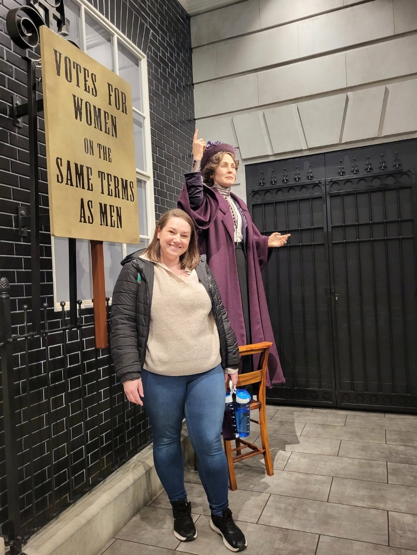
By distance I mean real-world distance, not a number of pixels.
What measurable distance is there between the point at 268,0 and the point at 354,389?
3.55 metres

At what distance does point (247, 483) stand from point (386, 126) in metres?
2.92

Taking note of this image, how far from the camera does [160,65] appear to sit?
139 inches

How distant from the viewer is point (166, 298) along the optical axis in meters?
1.75

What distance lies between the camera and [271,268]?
12.6 ft

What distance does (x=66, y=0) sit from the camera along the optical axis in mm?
2488

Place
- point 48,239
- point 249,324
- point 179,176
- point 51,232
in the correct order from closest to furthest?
1. point 51,232
2. point 48,239
3. point 249,324
4. point 179,176

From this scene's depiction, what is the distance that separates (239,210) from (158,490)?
174 cm

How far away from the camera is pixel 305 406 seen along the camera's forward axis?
12.2 feet

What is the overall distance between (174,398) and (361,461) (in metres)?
1.51

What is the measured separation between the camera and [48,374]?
5.94ft

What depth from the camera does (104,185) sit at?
1979 millimetres

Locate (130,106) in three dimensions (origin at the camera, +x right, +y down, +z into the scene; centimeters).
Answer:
(-41, -90, 220)

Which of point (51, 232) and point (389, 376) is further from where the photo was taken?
point (389, 376)

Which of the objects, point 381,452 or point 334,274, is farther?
point 334,274

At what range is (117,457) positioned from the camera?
8.27 ft

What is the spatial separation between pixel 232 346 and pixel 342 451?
4.45 ft

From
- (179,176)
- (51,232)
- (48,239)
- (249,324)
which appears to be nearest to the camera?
(51,232)

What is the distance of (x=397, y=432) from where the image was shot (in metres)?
3.05

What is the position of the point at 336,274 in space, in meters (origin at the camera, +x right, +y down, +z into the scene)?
(1.12, -0.02, 3.64)

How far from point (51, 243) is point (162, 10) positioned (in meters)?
2.58

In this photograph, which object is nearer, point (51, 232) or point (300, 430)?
point (51, 232)

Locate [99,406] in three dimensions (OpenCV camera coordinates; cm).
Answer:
(-59, 70, 225)
